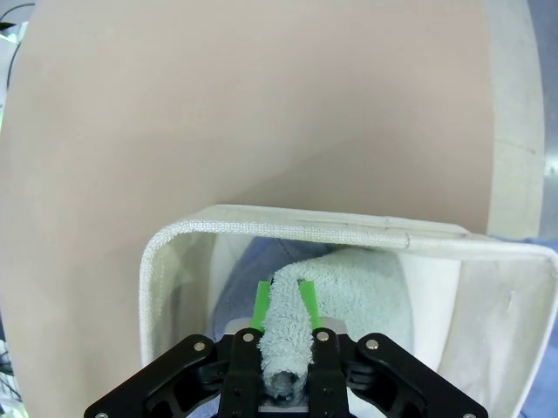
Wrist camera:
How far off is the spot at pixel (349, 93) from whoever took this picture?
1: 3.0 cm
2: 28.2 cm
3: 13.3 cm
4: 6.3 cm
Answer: 2
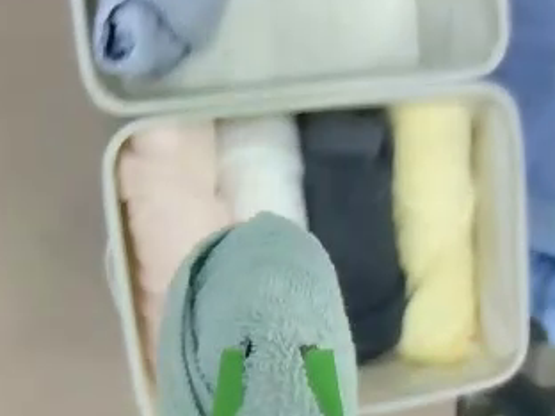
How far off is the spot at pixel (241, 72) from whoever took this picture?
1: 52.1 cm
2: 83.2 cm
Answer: 1
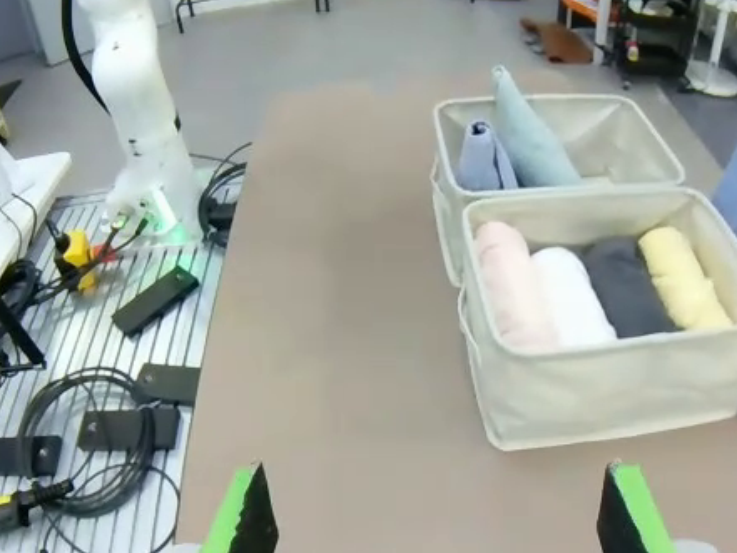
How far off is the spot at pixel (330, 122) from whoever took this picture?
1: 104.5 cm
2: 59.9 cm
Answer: 1
